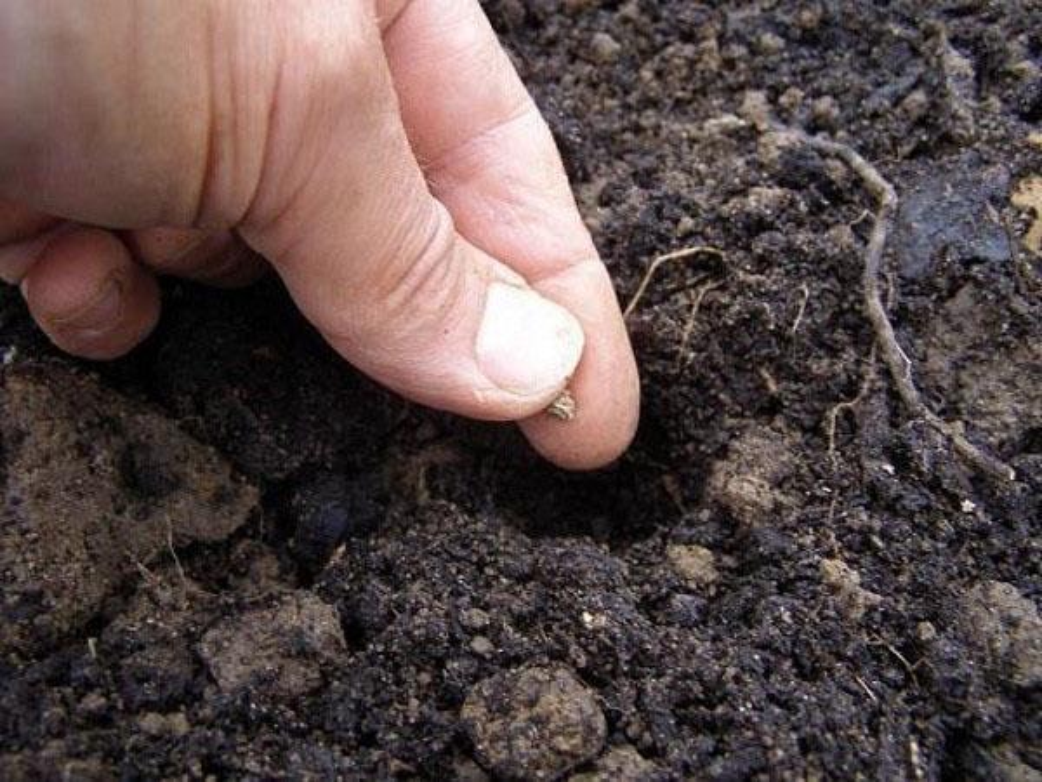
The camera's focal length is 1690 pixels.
How long do you think the small stone @ (x=275, y=647) is? In centimeters, please. Answer in a sentence.
Answer: I make the small stone @ (x=275, y=647) about 1.9 centimeters.
I'd like the distance from the camera to the small stone @ (x=275, y=647). In centimeters, please. Answer in a sentence.
Answer: The depth is 23.8 centimeters.
What distance is there between the thin root @ (x=879, y=310) and the small stone @ (x=275, y=647)? In centimeters, please. Tell me briefly.
Answer: 10.9 centimeters
